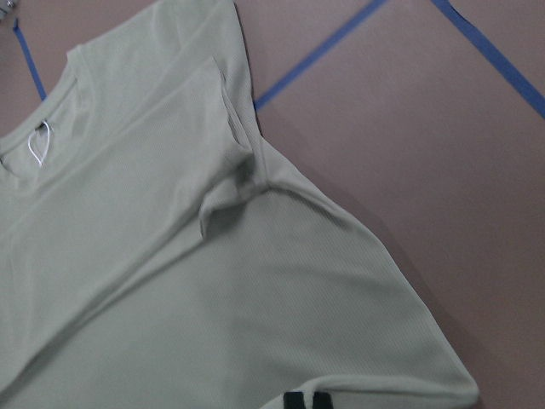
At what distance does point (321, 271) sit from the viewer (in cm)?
32.2

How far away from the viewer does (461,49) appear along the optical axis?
1.000 feet

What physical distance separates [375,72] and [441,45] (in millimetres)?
53

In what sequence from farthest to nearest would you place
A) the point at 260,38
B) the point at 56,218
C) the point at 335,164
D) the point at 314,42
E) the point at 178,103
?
the point at 56,218
the point at 178,103
the point at 260,38
the point at 314,42
the point at 335,164

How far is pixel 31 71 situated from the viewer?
20.44 inches

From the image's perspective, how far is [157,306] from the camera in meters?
0.383

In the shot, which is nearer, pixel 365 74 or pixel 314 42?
pixel 365 74

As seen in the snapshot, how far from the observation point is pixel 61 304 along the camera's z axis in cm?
43.3

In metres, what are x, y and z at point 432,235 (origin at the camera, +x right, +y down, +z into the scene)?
(0.119, 0.024, 0.294)

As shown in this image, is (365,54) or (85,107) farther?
(85,107)

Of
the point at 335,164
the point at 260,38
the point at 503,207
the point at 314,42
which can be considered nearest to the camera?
the point at 503,207

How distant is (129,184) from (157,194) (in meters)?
0.039

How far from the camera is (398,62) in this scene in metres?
0.323

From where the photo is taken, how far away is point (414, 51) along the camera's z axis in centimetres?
32.0

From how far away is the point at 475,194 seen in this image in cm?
28.7

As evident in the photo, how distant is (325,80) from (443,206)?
0.482ft

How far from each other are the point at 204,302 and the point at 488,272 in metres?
0.235

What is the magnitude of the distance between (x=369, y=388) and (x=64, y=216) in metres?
0.368

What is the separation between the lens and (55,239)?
450 millimetres

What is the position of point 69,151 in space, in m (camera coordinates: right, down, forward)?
(-0.241, -0.061, 0.465)

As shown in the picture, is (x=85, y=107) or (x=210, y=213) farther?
(x=85, y=107)

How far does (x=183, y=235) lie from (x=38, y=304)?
8.21 inches

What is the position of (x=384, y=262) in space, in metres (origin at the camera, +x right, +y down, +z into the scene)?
(0.085, 0.046, 0.302)
